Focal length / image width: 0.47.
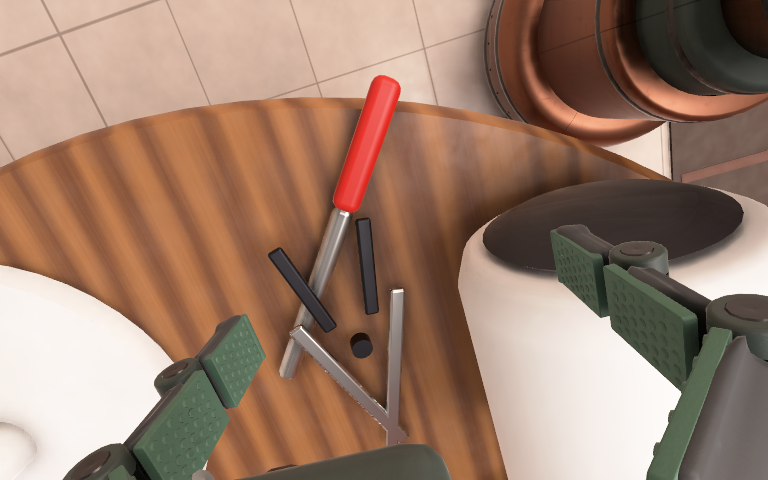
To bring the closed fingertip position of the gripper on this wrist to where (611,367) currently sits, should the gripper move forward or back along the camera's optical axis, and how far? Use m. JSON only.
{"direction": "forward", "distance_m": 0.038}

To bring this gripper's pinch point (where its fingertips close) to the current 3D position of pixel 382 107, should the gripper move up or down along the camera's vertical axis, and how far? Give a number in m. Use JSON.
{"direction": "up", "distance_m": 0.142}

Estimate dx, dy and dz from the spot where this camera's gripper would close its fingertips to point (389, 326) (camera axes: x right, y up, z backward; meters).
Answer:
(0.000, -0.072, -0.255)

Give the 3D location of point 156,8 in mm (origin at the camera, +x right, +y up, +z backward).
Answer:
(-581, 591, -965)

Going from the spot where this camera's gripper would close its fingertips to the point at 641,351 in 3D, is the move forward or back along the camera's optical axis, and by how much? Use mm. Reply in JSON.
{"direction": "back", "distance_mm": 58}

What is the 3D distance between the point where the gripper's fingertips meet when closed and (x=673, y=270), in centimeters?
15.5

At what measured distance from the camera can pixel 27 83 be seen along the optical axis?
3.338 feet

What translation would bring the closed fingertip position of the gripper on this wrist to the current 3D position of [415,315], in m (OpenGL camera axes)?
(0.030, -0.061, -0.263)

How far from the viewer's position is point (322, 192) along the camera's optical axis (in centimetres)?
38.5

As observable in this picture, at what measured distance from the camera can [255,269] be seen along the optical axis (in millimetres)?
412

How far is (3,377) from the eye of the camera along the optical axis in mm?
426

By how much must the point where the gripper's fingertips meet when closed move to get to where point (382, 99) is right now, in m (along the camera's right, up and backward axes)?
(-0.008, 0.149, -0.161)

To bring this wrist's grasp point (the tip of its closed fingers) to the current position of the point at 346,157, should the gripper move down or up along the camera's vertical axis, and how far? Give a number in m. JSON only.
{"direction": "up", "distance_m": 0.103}

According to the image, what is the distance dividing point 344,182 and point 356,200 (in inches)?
0.81

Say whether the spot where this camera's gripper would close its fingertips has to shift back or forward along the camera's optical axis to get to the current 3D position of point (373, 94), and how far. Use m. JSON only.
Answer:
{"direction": "forward", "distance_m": 0.160}

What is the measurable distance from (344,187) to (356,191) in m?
0.012

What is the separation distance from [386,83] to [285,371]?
1.062 ft

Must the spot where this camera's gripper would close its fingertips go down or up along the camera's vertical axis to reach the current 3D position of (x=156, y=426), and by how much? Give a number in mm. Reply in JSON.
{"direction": "down", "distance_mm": 29}

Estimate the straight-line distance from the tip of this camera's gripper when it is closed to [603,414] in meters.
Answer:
0.155

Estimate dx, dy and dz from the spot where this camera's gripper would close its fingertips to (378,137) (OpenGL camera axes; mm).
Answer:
(-12, 119, -172)
